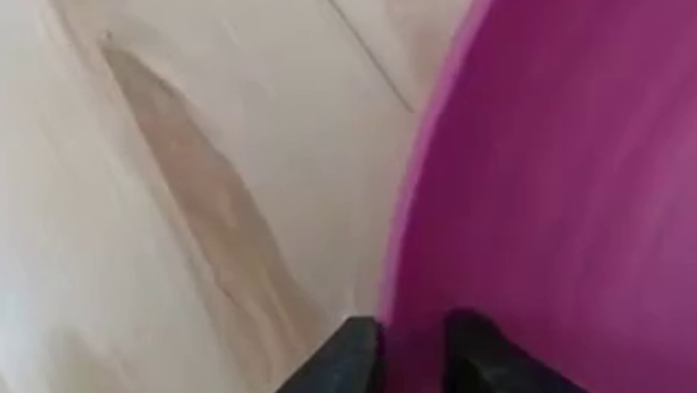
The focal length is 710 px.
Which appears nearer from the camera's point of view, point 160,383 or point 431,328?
point 431,328

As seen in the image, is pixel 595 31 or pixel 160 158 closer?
pixel 595 31

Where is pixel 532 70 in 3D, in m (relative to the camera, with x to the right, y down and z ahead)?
(0.025, -0.017, 0.096)

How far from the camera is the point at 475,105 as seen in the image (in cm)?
9.5

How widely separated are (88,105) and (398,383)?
67 millimetres

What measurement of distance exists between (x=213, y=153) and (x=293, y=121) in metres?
0.015

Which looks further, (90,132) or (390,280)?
(90,132)

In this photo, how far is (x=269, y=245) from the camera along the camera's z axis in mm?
115

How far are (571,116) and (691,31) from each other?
19 millimetres

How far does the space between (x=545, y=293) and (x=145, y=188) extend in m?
0.066

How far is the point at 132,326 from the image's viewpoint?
0.122m

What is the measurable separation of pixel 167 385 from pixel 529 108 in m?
0.077

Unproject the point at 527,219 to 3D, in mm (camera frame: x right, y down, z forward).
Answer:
(26, 3, 103)

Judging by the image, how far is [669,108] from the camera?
3.91 inches

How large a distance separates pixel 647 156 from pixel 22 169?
101mm

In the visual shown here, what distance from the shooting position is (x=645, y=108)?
0.326 ft

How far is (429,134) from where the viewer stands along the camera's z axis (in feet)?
0.308

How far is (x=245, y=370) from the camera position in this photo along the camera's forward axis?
0.120 metres

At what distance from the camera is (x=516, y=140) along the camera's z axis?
0.099 meters

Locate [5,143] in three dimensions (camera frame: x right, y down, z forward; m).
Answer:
(-0.059, -0.009, 0.121)

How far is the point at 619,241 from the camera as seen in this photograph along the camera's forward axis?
0.104m
